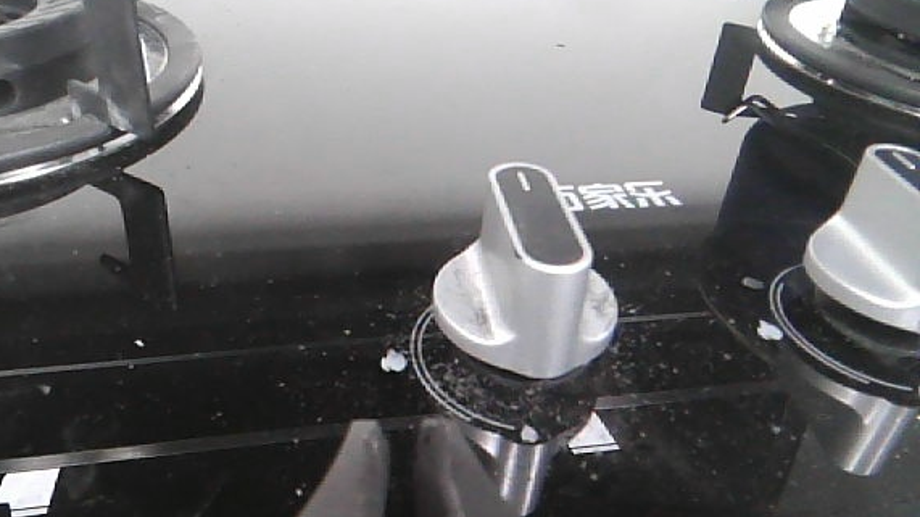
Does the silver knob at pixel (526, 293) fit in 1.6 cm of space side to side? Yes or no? No
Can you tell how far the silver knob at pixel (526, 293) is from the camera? About 160 mm.
